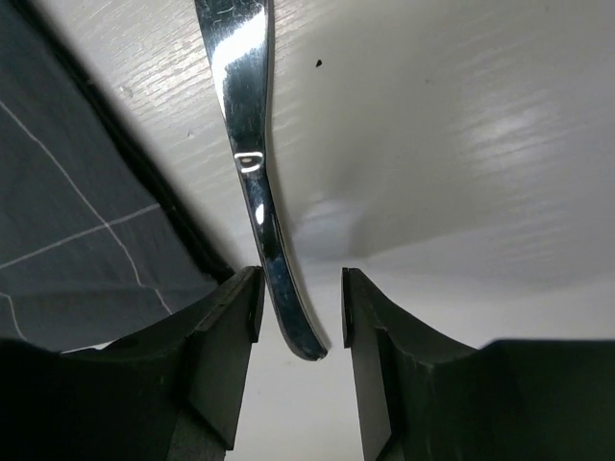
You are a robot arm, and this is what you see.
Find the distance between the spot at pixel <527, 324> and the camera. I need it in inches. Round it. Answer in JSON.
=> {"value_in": 6}
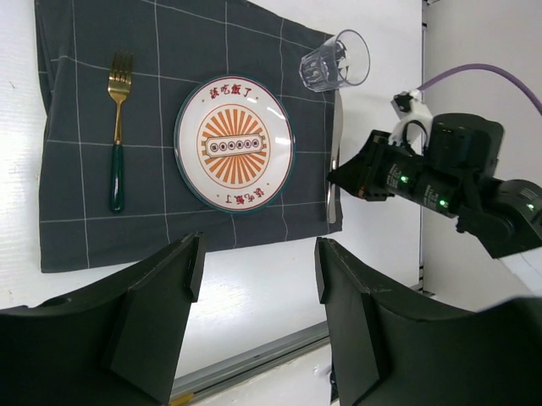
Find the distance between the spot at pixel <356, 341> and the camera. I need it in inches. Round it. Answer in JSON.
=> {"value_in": 3}
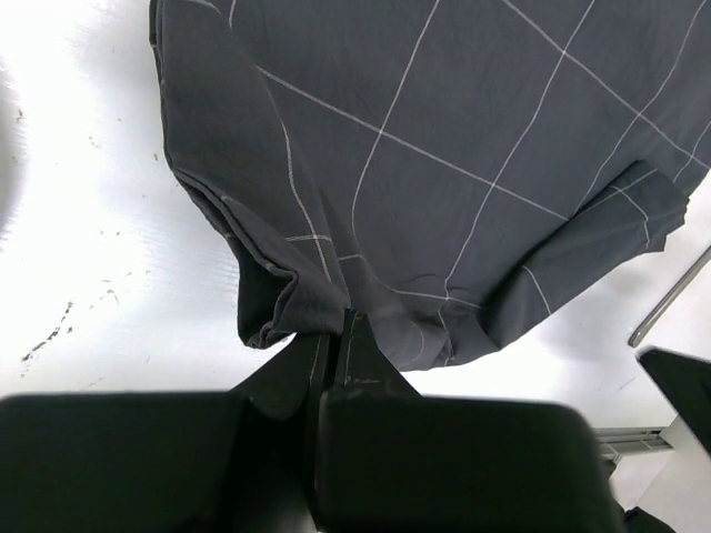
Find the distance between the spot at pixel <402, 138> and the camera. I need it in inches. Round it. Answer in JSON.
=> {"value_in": 10}
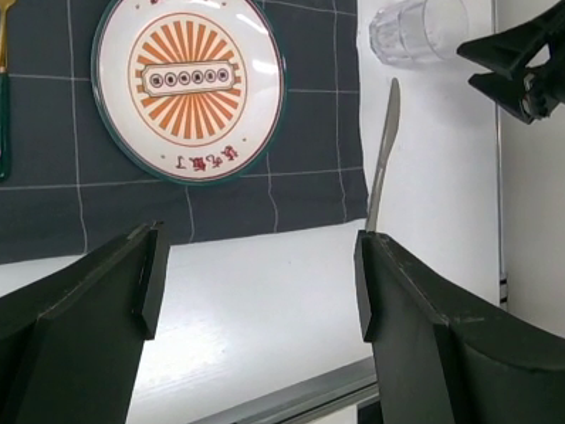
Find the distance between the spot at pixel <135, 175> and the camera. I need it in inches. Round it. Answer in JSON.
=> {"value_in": 19}
